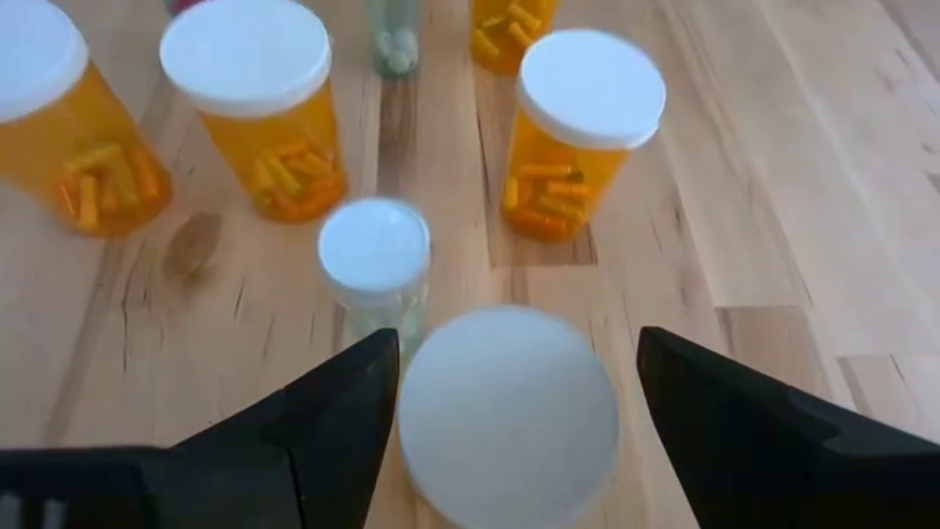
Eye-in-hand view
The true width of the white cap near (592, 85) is 4.4 cm.
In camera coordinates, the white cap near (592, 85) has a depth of 14.2 cm.
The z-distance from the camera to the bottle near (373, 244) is 11.3 cm.
